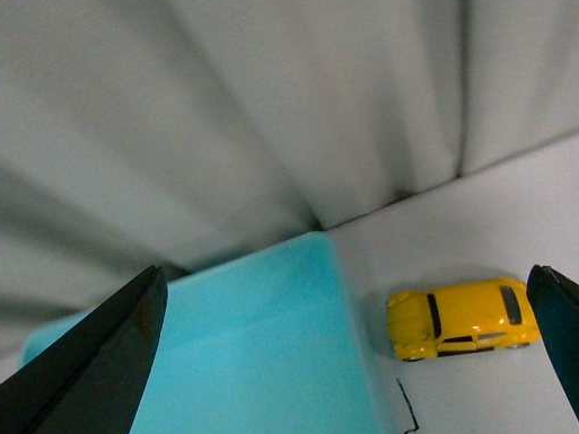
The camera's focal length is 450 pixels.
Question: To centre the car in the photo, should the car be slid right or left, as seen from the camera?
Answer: Left

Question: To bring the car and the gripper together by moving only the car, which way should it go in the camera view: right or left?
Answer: Left

